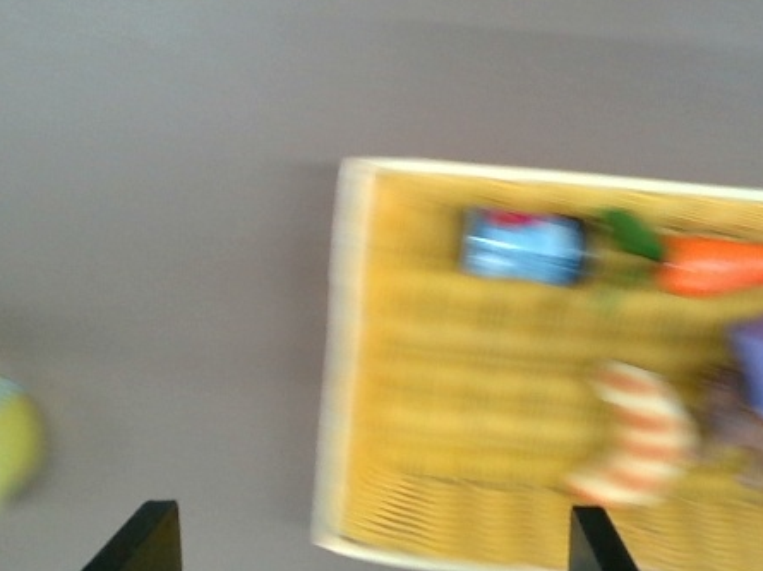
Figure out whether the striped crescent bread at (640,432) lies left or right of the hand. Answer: Right.
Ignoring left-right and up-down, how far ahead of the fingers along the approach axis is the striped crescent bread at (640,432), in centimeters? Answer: About 30.3 cm.
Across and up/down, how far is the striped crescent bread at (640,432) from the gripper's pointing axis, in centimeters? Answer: 16.8 cm to the right, 8.7 cm down.
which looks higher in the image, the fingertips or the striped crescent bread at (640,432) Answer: The striped crescent bread at (640,432).
